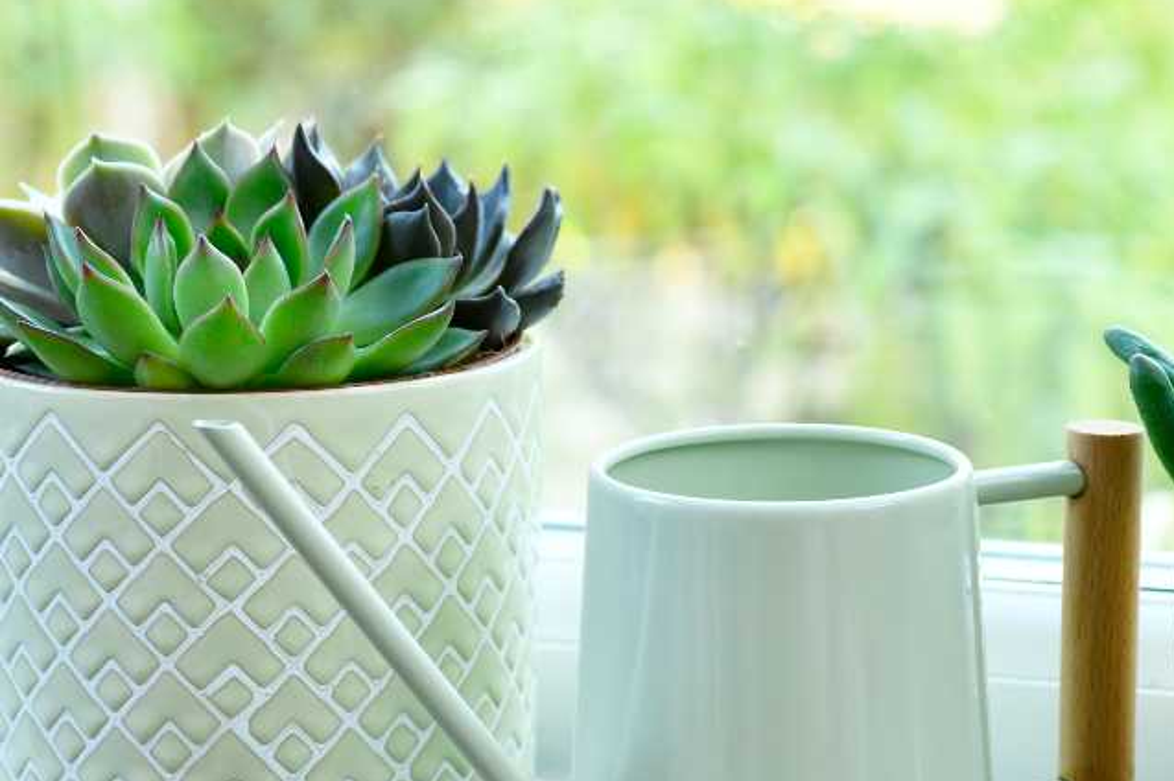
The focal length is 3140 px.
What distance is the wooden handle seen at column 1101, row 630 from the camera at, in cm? ~82.1 centimeters.
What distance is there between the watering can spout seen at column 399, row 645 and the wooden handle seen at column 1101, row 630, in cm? ~18.7 centimeters.
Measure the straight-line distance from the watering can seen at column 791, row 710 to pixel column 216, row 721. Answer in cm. ~15.0 centimeters.
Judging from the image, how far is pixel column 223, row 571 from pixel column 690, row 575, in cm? ~12.2 centimeters.
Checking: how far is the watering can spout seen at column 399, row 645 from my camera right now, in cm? ~75.8 centimeters.
